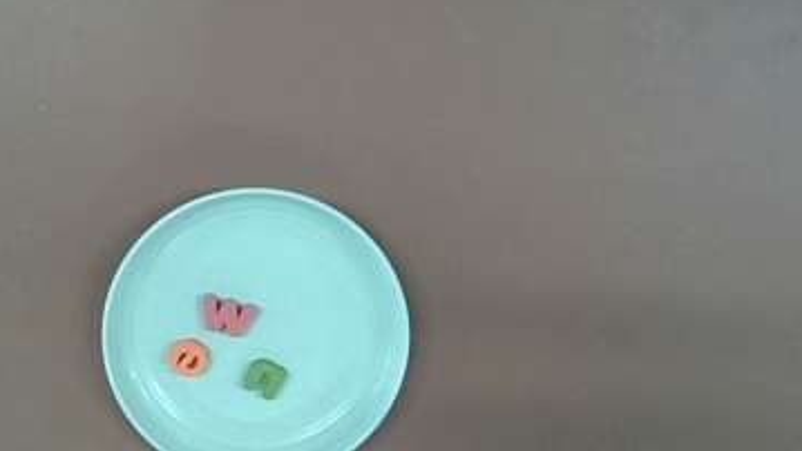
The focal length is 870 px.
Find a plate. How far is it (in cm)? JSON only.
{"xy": [269, 277], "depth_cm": 57.4}
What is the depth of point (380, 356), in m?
0.576
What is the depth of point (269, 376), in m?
0.584
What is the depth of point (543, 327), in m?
0.588
